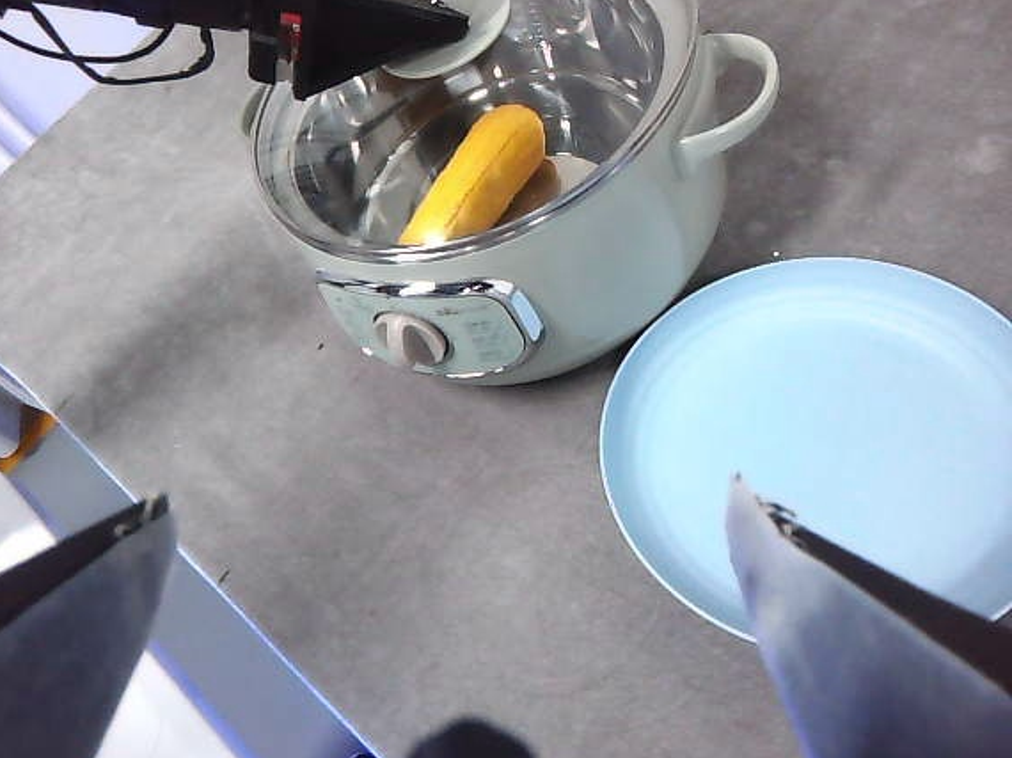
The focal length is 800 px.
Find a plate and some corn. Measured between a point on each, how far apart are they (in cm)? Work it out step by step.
Plate: pixel (844, 382), depth ≈ 39.9 cm
Corn: pixel (501, 151), depth ≈ 45.4 cm
Offset across the image ≈ 21.1 cm
Depth offset = 45.4 − 39.9 = 5.5 cm
Distance = √(offset across the image² + depth offset²) = √(21.1² + 5.5²) = 21.8 cm
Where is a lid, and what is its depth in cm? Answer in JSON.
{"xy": [595, 45], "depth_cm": 46.5}
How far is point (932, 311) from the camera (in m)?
0.393
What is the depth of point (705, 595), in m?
0.362
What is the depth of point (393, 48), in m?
0.378
